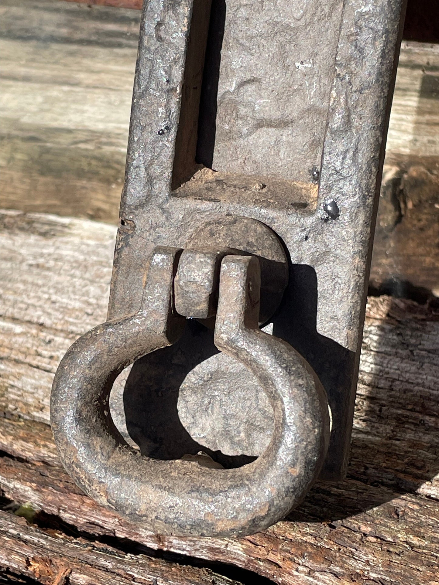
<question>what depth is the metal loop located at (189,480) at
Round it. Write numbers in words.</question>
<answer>ten inches</answer>
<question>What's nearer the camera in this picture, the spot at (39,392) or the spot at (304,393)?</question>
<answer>the spot at (304,393)</answer>
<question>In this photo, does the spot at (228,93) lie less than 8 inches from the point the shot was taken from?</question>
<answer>no</answer>
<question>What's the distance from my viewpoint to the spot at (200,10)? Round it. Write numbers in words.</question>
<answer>eleven inches</answer>
